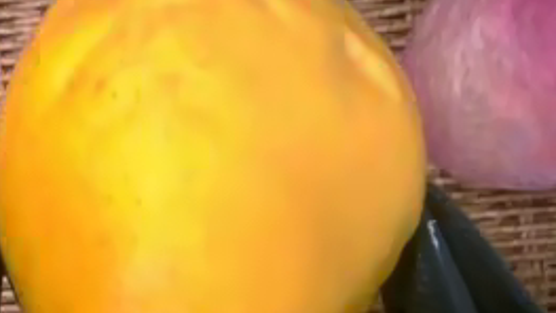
Checking: how far is the yellow pear located at (206, 233) from my camera right now? A rough figure will do.
8 centimetres.
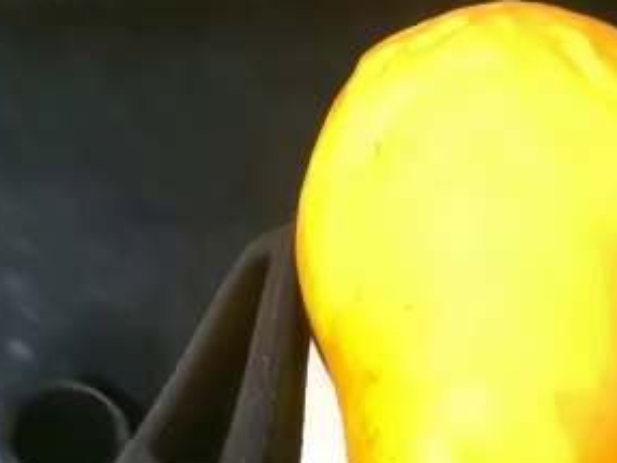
Checking: how far is the pear located at (514, 298) from my camera right now? A rough figure will do.
8 centimetres.
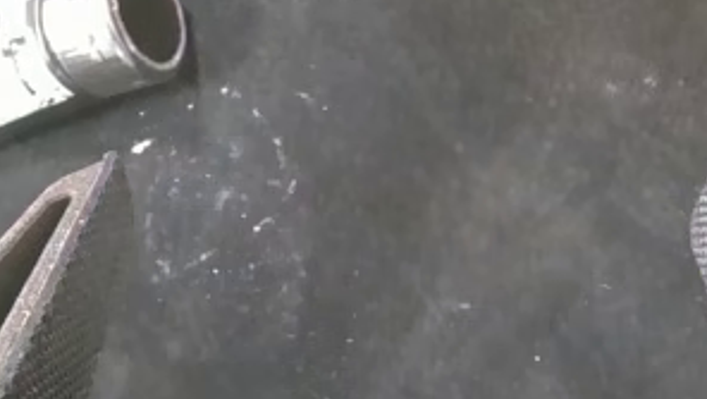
Checking: how far is the tube located at (25, 44) from my camera right now? A rough figure will do.
26 centimetres.
